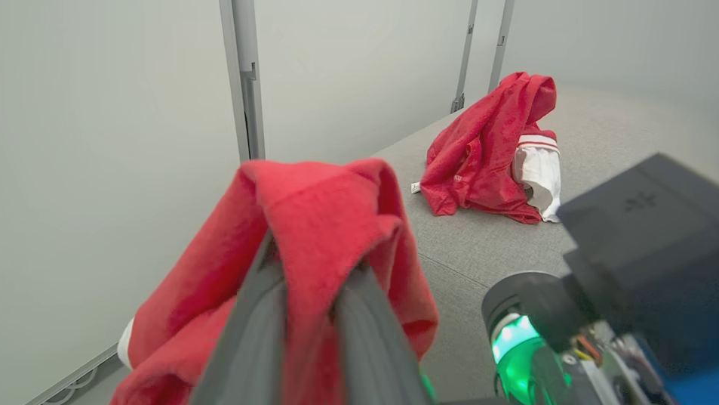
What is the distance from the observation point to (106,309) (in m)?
0.590

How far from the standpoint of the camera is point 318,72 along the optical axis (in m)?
0.847

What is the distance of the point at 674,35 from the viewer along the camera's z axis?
3.549ft

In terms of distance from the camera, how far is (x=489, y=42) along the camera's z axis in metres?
1.458

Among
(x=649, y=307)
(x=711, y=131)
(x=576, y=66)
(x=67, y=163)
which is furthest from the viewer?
(x=576, y=66)

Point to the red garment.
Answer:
(321, 214)

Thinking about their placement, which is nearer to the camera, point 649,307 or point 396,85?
point 649,307

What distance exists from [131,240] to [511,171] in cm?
59.5

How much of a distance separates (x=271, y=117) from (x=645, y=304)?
76.9 centimetres

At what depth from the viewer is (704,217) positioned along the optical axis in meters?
0.069

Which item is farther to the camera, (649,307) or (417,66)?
(417,66)

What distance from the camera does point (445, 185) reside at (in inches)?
20.25

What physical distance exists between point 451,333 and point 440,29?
112.9 centimetres

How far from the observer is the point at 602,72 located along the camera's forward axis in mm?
1246

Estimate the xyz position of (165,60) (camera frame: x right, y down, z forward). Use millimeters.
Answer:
(-304, -223, 539)

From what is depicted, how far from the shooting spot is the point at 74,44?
431mm

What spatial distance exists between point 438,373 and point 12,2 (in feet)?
2.226

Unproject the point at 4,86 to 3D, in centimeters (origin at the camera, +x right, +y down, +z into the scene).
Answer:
(-42.6, -13.9, 38.3)
